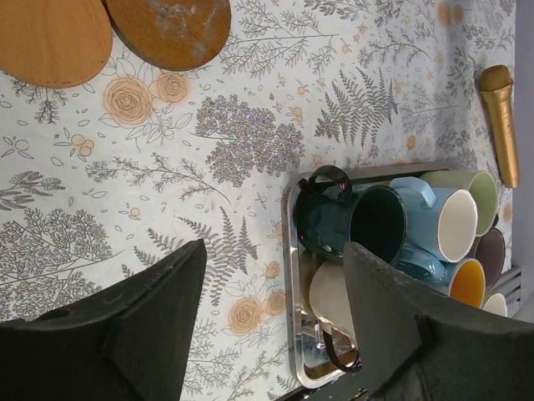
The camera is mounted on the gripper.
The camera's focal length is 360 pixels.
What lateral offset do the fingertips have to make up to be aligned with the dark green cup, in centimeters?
right: 6.6 cm
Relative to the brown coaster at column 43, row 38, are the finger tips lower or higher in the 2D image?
lower
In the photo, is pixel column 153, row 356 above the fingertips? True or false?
false
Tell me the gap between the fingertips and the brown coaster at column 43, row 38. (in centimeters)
24.0 cm
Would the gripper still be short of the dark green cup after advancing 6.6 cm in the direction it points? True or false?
true
